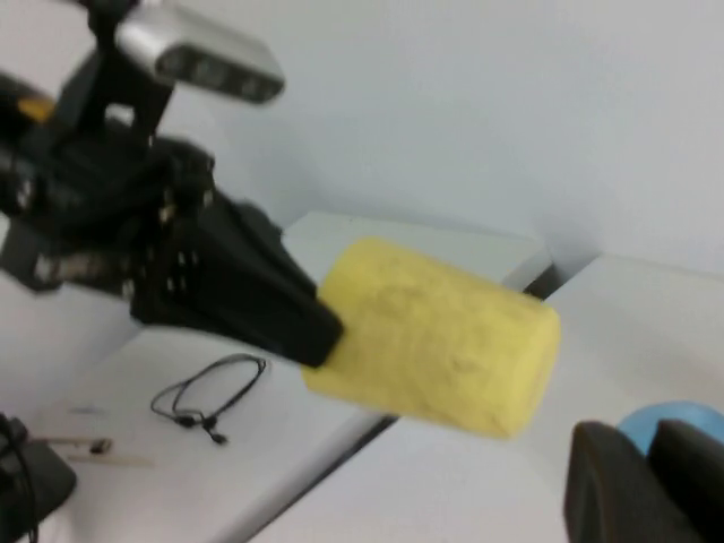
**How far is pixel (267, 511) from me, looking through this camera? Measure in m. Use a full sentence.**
Pixel (267, 511) is at a depth of 0.711 metres.

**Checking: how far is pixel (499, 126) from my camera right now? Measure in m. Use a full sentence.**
From the lens, pixel (499, 126) is about 0.774 metres away.

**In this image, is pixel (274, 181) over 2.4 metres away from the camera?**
no

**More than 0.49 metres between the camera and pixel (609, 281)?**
yes

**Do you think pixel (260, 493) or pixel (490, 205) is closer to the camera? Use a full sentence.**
For pixel (260, 493) versus pixel (490, 205), closer to the camera is pixel (260, 493).

